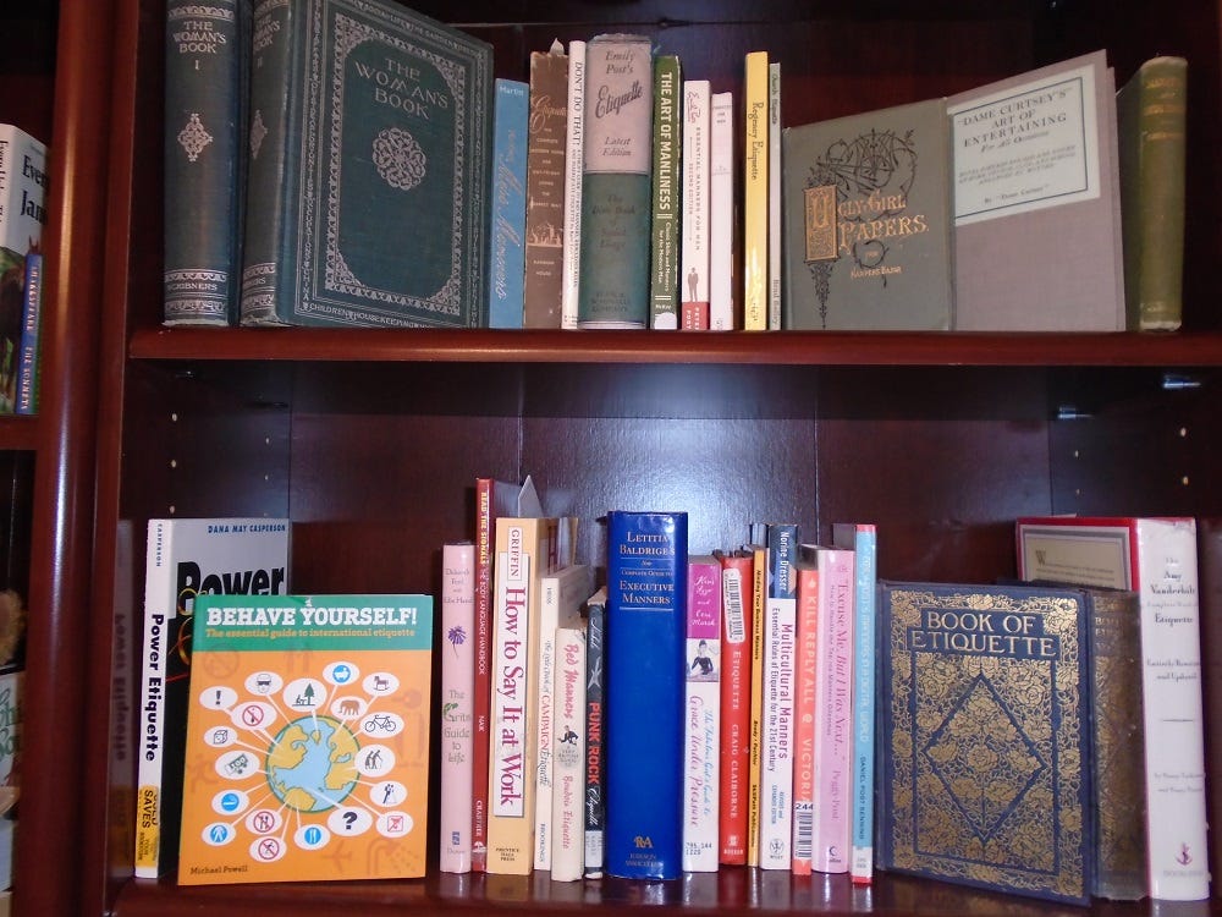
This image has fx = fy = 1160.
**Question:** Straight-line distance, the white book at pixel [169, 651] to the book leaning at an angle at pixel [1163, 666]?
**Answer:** 63.2 centimetres

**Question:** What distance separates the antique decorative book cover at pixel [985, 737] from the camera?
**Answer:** 74.3 centimetres

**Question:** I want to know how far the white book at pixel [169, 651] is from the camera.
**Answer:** 74.5 centimetres

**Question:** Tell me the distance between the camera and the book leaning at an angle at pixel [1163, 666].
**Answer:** 73.5 centimetres

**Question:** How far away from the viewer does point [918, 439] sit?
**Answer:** 96.6 centimetres

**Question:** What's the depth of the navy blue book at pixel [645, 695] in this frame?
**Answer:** 75.5 centimetres

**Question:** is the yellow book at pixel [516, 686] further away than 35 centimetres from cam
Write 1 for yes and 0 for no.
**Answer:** 1

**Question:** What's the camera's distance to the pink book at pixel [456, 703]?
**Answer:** 76.6 centimetres

